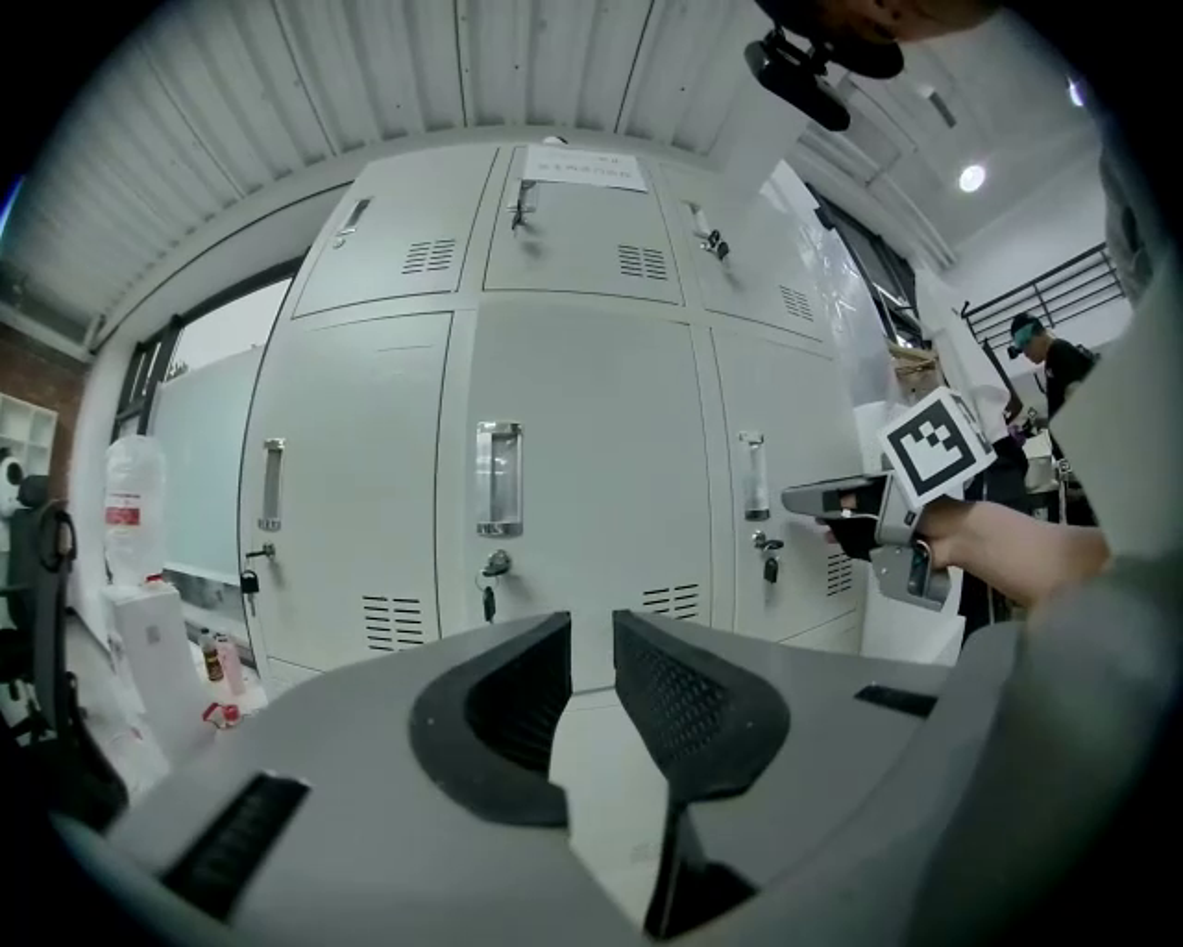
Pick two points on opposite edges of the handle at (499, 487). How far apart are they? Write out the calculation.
Actual span ≈ 11.1 cm
Opposite edges: (499, 422), (499, 535)
Span in pixels = 535 - 422 = 113 px
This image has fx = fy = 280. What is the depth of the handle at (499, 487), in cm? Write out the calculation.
Depth = focal length × actual span / span in pixels = 280 × 11.1 / 113 = 27.5 cm
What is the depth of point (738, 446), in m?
0.32
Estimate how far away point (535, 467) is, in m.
0.27
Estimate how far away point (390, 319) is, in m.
0.27
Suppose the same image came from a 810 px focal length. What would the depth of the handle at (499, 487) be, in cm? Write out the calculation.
Depth = focal length × actual span / span in pixels = 810 × 11.1 / 113 = 79.6 cm
